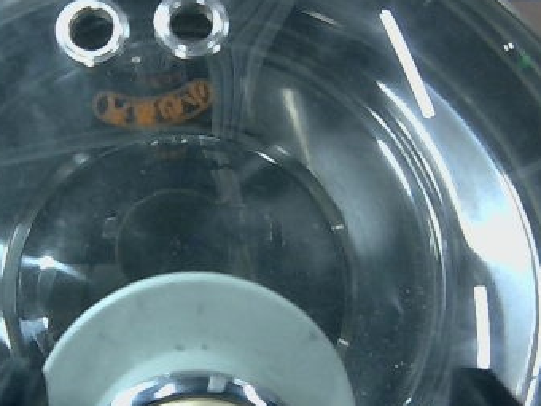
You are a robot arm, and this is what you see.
Operator: Pixel x=64, y=75 is it farther from camera than pixel x=80, y=338?
A) No
B) Yes
Robot: B) Yes
Operator: How far does pixel x=94, y=23 lie from the point of view of this shot?
A) 182 millimeters
B) 52 millimeters
C) 97 millimeters
Robot: A) 182 millimeters
Operator: Camera distance of pixel x=150, y=311?
A) 144 millimeters
B) 72 millimeters
Robot: A) 144 millimeters
Operator: Checking: how far is pixel x=80, y=338 from pixel x=285, y=339?
A) 41 millimeters
B) 8 millimeters
C) 24 millimeters
D) 14 millimeters
Robot: A) 41 millimeters
Operator: Which lies at the greater depth: pixel x=285, y=339 or pixel x=38, y=0?
A) pixel x=38, y=0
B) pixel x=285, y=339
Robot: A) pixel x=38, y=0
Operator: Could you estimate how far pixel x=463, y=123 is from the camera?
A) 22 millimeters
B) 46 millimeters
C) 93 millimeters
D) 191 millimeters
Robot: D) 191 millimeters
Operator: Please determine how far apart pixel x=463, y=123 and pixel x=64, y=75 are.
A) 102 millimeters
B) 52 millimeters
C) 200 millimeters
Robot: A) 102 millimeters
